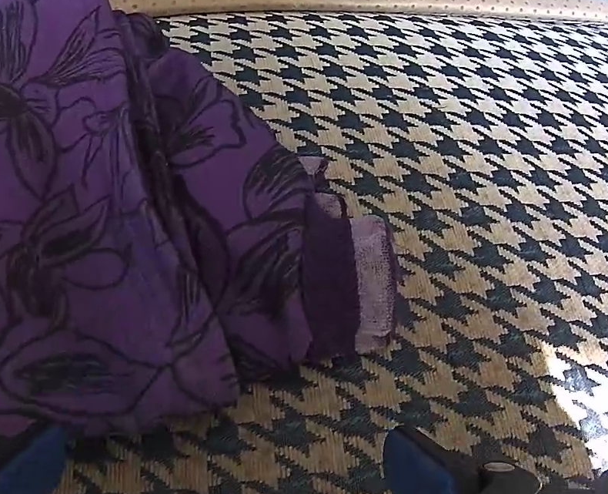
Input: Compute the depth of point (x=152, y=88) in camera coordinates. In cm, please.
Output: 24.8
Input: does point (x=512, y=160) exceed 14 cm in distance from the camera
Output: Yes.
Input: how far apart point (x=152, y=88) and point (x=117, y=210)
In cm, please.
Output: 7.5
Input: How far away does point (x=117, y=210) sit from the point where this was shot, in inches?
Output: 8.0
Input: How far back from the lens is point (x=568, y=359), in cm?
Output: 22.1
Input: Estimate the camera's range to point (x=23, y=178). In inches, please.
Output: 8.1
